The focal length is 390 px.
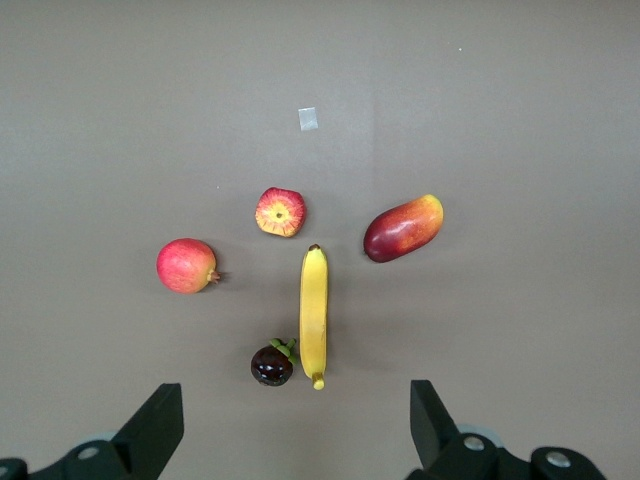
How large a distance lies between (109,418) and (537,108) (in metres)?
0.805

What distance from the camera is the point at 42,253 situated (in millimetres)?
586

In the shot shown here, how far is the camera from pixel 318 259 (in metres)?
0.534

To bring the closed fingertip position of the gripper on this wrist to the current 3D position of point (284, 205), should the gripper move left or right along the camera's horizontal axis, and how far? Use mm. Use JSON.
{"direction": "left", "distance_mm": 40}

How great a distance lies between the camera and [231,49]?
535 mm

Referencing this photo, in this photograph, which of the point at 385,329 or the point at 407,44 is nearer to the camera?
the point at 407,44

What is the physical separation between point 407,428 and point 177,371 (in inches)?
14.76

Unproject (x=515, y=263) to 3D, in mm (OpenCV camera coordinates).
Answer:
(283, 28, 567)

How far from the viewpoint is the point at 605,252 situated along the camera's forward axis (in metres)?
0.561

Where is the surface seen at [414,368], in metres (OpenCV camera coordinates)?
(0.141, 0.191, 0.596)

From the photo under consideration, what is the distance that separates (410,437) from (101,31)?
0.757 meters

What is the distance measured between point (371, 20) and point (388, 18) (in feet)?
0.076

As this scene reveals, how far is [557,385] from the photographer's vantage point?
1.946 feet

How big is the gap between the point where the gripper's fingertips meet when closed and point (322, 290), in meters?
0.382

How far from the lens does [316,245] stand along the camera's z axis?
540 mm

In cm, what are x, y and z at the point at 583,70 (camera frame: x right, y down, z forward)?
(35.7, -23.8, 52.6)

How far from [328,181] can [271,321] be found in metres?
0.228

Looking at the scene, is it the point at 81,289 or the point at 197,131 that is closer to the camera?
the point at 197,131

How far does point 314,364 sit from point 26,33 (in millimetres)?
611

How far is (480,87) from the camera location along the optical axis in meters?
0.533

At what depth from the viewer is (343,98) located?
0.541 m

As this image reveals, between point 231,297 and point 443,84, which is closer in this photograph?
point 443,84

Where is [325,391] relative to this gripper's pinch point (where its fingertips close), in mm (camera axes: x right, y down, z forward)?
(14, 168, 442)

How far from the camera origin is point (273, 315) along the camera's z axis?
0.591 m

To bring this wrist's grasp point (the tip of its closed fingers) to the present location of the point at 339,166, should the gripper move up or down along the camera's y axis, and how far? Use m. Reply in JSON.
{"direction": "up", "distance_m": 0.174}
